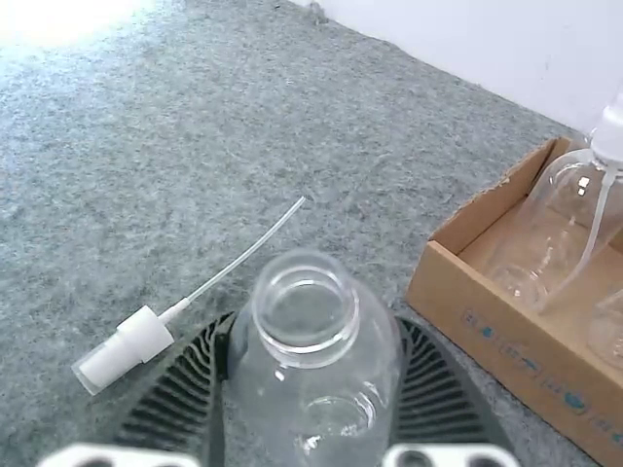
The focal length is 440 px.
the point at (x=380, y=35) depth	49.9 centimetres
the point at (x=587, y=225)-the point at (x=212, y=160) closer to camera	the point at (x=587, y=225)
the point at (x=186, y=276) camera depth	25.3 centimetres
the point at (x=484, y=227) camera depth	29.6 centimetres
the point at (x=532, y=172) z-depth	30.7 centimetres
